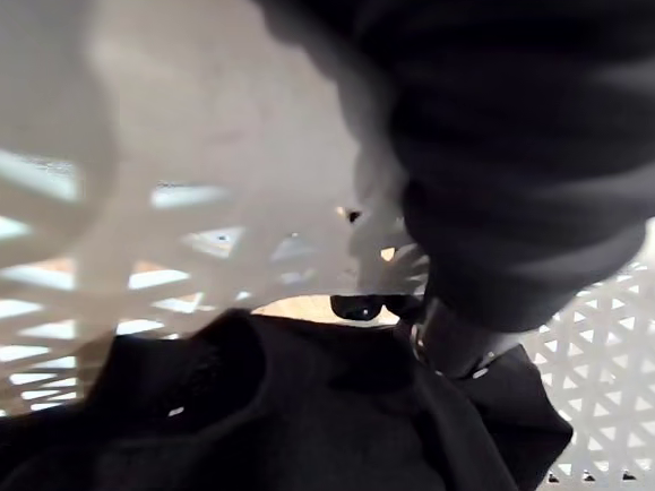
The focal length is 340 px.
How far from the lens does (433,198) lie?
0.225ft

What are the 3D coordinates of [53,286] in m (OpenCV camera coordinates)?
(-0.056, 0.009, 0.072)

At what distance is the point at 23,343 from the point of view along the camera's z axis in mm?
86

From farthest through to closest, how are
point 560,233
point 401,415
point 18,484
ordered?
point 401,415
point 18,484
point 560,233

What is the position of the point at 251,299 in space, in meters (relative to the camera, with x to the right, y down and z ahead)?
(-0.023, 0.017, 0.107)

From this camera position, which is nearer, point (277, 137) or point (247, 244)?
point (277, 137)

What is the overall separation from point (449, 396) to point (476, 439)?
16mm

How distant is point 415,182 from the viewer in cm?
7.4

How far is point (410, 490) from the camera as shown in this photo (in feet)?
0.320

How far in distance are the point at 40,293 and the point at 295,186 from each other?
0.186 feet

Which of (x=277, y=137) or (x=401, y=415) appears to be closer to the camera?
(x=277, y=137)

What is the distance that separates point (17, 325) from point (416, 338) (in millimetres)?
101

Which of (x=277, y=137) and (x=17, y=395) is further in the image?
(x=17, y=395)

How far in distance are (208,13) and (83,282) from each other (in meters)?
0.059

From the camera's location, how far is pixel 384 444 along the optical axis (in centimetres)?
10.5

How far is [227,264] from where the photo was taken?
86 millimetres

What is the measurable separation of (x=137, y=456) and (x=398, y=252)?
9.0cm

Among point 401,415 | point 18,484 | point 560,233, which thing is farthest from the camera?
point 401,415

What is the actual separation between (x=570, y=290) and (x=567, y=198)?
26 millimetres

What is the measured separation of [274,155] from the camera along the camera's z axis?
63 millimetres

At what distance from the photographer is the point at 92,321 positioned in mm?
89

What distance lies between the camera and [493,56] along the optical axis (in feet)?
0.141

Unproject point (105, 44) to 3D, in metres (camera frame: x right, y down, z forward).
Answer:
(-0.028, -0.025, 0.046)
